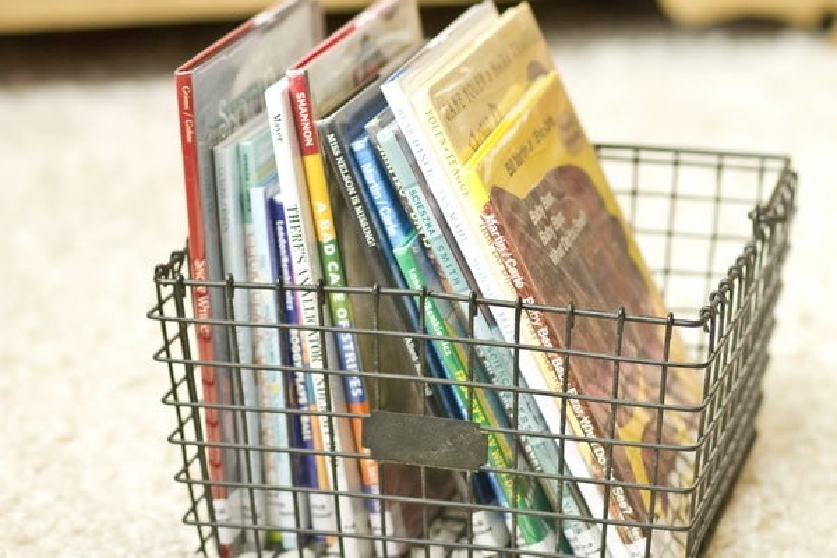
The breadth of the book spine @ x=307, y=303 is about 9 mm.
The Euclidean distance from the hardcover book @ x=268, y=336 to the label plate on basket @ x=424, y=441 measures 107 mm.
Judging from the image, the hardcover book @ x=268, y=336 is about 224 mm long.
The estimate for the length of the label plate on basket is 65 mm.
